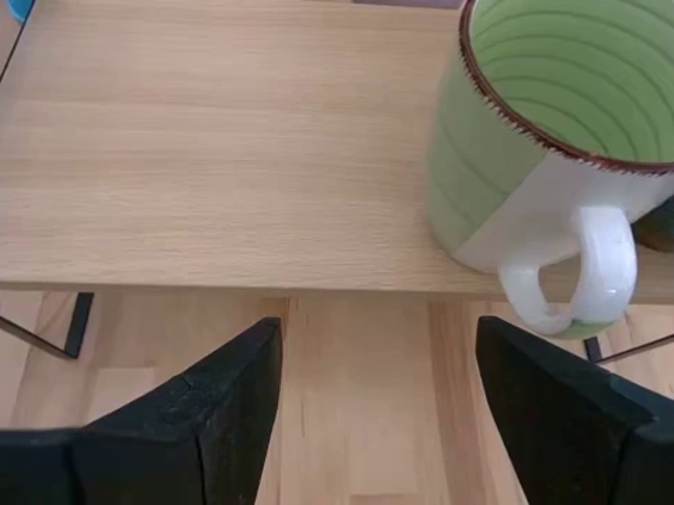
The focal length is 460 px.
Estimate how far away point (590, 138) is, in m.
0.185
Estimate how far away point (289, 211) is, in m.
0.227
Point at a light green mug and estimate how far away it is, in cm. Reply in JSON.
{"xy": [596, 107], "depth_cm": 17.9}
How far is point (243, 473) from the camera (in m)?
0.077
